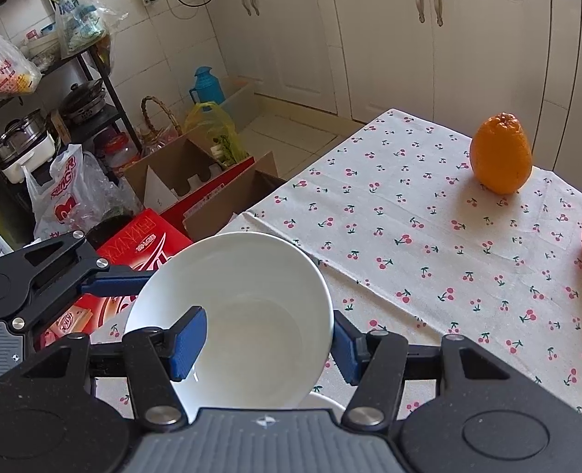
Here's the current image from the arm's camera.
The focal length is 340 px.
Subtracting the depth of the point at (x=209, y=251) from that of the point at (x=372, y=3) gives 29.6 inches.
The vector from the point at (x=334, y=98) to the point at (x=79, y=33) has a length of 40.7 inches.
As far as I can tell, the point at (x=334, y=98) is 53.8 inches from the camera.
